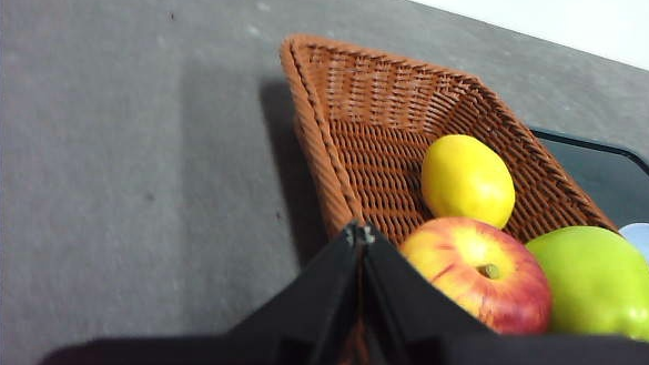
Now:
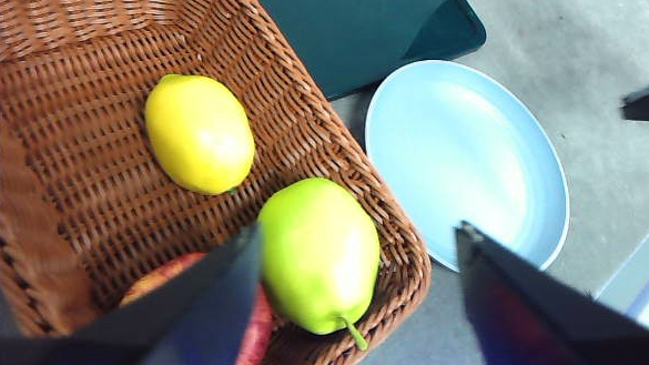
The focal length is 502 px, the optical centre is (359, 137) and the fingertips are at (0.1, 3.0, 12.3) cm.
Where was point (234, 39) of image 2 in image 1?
[492, 145]
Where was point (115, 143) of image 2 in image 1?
[389, 185]
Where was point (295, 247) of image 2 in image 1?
[577, 255]
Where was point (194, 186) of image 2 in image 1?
[460, 212]
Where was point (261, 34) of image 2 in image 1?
[520, 137]
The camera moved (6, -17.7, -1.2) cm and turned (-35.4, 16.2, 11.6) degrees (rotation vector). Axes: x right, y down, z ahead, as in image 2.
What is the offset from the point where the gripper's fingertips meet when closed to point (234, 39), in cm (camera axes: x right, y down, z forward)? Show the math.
Same point in image 1: (492, 145)
Lens distortion: small
Without the rotation = (492, 145) rotated by (35.4, -16.2, -11.6) degrees = (318, -220)
Shift in y = -220 − 39 = -259 px
Pixels from centre = -220 − 137 = -357 px
Depth = (focal length × move down − pixels from centre × move ahead) / shift = (502 × (-17.7) − (-357) × (-1.2)) / (-259) = (-8885.4 − 428.4) / (-259) = -9313.8 / (-259) = 36.0 cm
Right of the camera = (x − centre x) × depth / focal length = (234 − 359) × 36.0 / 502 = -9.0 cm
Down from the camera = (y − centre y) × depth / focal length = (39 − 137) × 36.0 / 502 = -7.0 cm
Offset = (right, down, depth) − fingertips = (-9.0, -7.0, 36.0) − (0.1, 3.0, 12.3) = (-9.1, -10.0, 23.7) cm
Between the fingers? no
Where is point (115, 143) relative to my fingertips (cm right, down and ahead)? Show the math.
Same point in image 1: (389, 185)
Lens distortion: small
Without the rotation = (389, 185) rotated by (35.4, -16.2, -11.6) degrees = (209, -147)
Shift in y = -147 − 143 = -290 px
Pixels from centre = -147 − 137 = -284 px
Depth = (focal length × move down − pixels from centre × move ahead) / shift = (502 × (-17.7) − (-284) × (-1.2)) / (-290) = (-8885.4 − 340.8) / (-290) = -9226.2 / (-290) = 31.8 cm
Right of the camera ≈ -15.3 cm
Down from the camera ≈ 0.4 cm
Offset = (right, down, depth) − fingertips = (-15.3, 0.4, 31.8) − (0.1, 3.0, 12.3) = (-15.4, -2.6, 19.5) cm
Between the fingers? no
